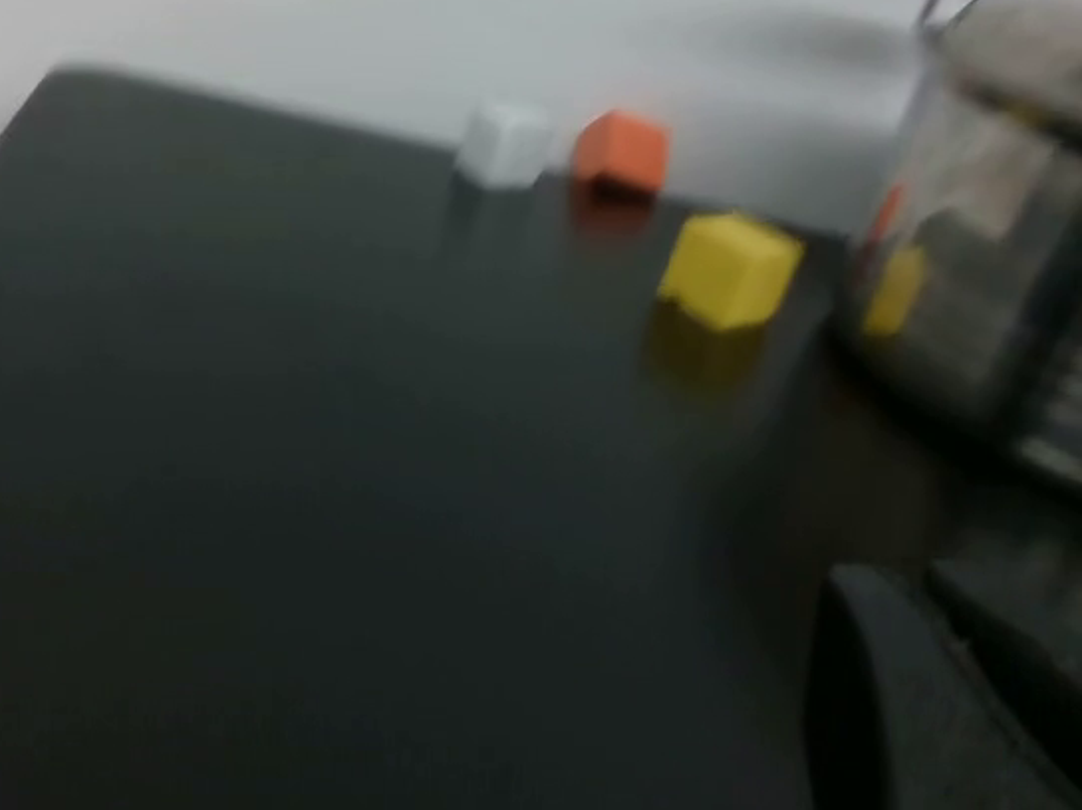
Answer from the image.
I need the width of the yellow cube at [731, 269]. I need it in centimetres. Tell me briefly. Around 5.0 centimetres across.
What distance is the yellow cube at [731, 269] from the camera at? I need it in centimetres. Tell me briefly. 49.4 centimetres or so.
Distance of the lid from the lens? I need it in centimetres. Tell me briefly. The camera is 44.9 centimetres from the lid.
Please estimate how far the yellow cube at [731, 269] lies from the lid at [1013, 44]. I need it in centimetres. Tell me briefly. approx 13.1 centimetres
